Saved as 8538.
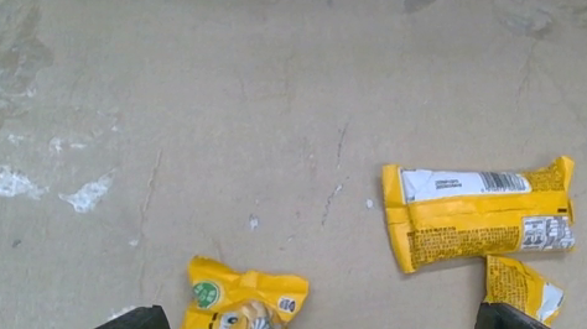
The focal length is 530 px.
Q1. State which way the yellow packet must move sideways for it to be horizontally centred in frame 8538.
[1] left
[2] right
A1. 1

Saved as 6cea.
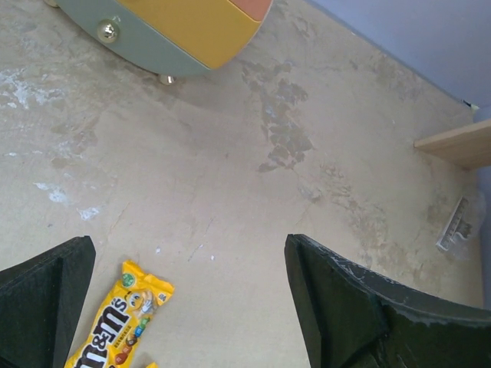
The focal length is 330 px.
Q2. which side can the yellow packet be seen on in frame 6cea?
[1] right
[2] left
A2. 2

